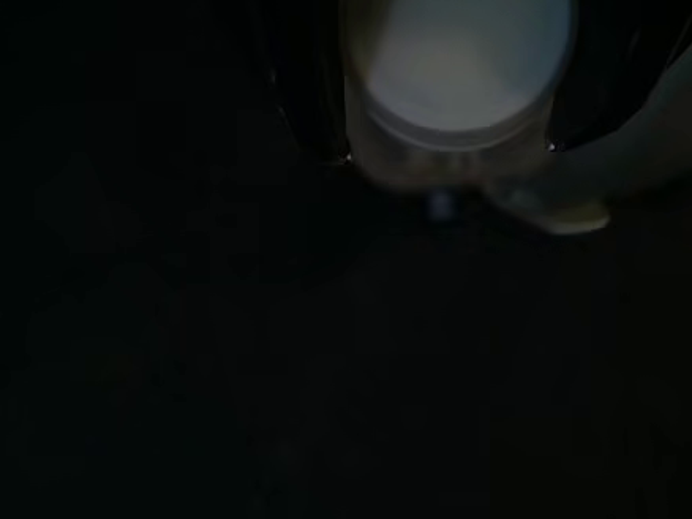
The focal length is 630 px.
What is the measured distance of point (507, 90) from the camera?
0.09 metres

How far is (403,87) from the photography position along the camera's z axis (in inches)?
3.69

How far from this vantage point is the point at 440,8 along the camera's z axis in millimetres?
90

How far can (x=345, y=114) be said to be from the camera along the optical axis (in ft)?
0.34

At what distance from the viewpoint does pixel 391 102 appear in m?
0.10

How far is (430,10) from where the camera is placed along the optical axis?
3.56 inches

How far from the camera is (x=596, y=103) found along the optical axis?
0.293 ft
